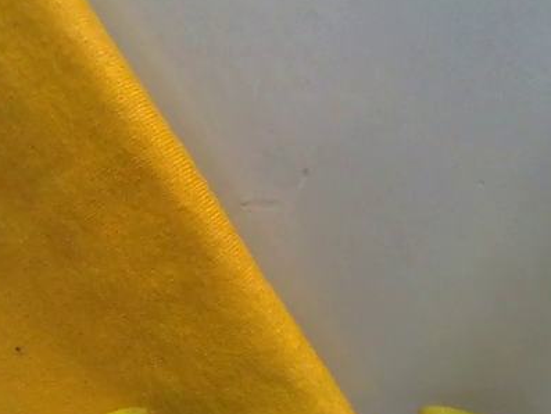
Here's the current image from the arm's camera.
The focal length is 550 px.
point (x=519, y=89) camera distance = 8.1 centimeters
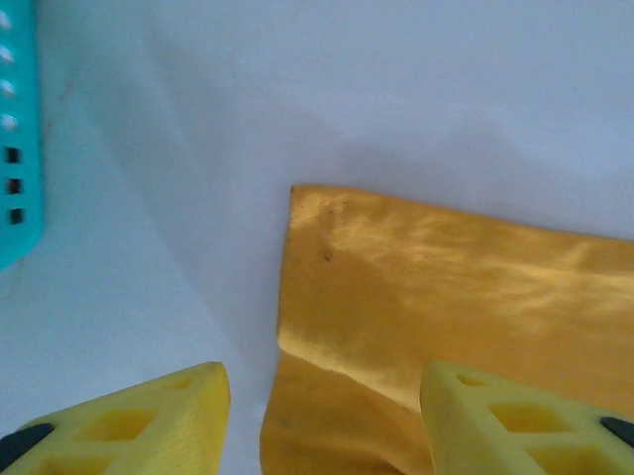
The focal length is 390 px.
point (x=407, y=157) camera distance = 13.2 centimeters
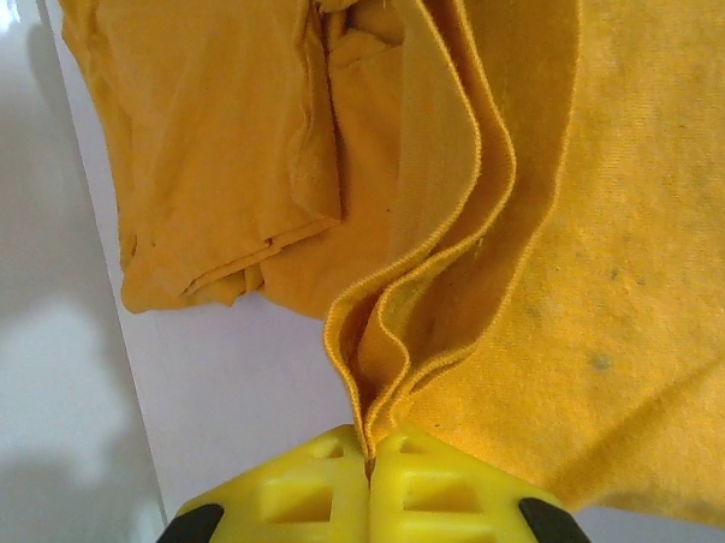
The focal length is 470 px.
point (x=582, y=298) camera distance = 12.8 centimeters
